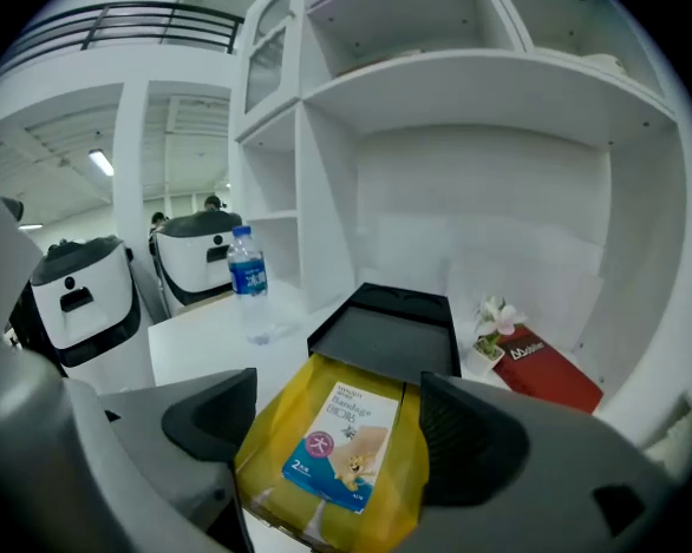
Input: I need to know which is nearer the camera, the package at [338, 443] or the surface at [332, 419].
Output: The package at [338, 443], I think.
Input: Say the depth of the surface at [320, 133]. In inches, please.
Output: 13.3 in.
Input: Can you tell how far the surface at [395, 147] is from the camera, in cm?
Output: I'd say 46.4 cm.
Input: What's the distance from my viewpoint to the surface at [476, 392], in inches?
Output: About 2.1 in from the camera.
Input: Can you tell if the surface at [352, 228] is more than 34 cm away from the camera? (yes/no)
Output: Yes
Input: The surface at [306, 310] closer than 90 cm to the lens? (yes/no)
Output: Yes
